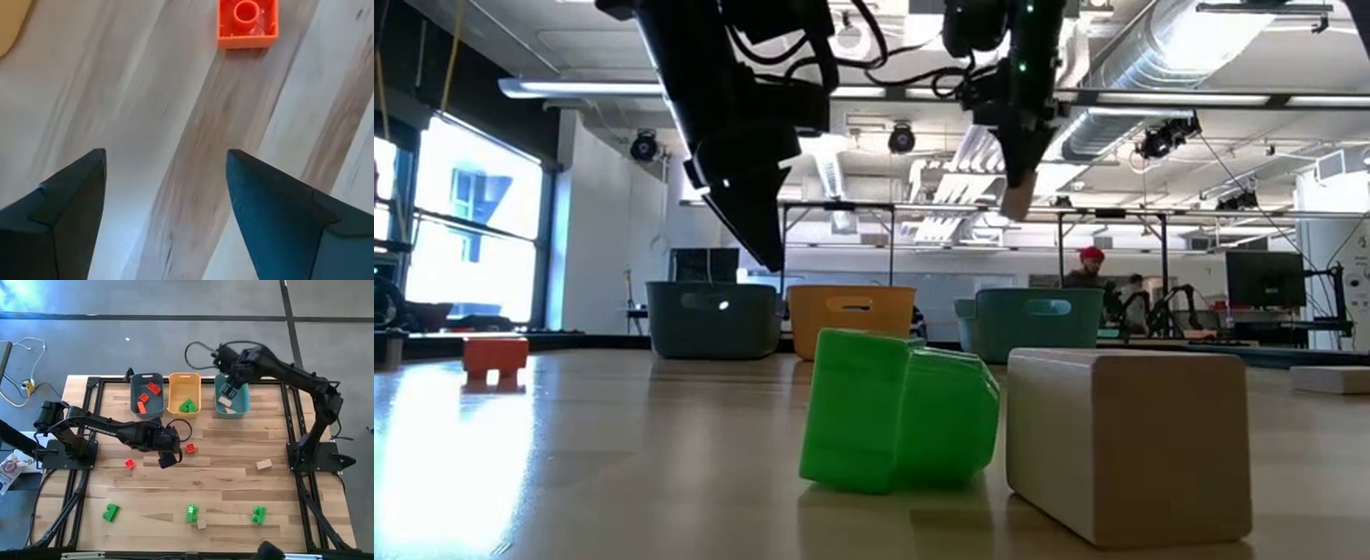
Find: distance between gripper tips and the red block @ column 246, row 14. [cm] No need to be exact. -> About 11 centimeters from the red block @ column 246, row 14.
